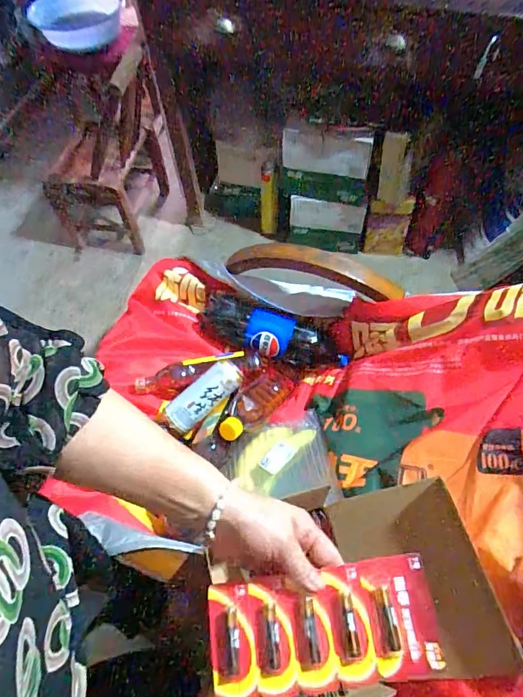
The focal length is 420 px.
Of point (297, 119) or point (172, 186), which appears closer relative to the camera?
point (297, 119)

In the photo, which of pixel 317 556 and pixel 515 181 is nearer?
pixel 317 556

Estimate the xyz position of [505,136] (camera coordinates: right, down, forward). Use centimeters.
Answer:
(58.1, -50.5, 97.1)

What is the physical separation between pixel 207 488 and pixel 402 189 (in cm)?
116.7

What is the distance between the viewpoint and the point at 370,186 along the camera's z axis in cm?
124.5

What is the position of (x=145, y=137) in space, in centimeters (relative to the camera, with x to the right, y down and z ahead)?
(-41.4, -75.4, 149.6)

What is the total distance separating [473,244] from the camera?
4.301ft

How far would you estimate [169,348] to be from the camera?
0.92m

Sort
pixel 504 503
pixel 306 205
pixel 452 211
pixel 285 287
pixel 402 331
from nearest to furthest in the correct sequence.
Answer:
pixel 504 503, pixel 402 331, pixel 285 287, pixel 452 211, pixel 306 205

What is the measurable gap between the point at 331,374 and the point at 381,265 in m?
0.86

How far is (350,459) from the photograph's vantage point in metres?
0.67

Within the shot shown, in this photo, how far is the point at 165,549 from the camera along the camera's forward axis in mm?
554

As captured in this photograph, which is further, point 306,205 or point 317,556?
point 306,205

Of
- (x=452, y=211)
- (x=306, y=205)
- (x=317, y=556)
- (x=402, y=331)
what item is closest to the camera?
(x=317, y=556)

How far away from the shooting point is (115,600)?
20.69 inches

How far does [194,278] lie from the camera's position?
95.3cm

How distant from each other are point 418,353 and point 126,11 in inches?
56.15

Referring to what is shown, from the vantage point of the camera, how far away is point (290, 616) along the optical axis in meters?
0.34

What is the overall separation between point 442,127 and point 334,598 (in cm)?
101.0

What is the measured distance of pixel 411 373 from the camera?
0.71 m

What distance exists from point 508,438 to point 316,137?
3.147 feet

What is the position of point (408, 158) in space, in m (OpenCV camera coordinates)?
(0.398, -0.515, 1.116)

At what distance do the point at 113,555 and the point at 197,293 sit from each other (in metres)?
0.55
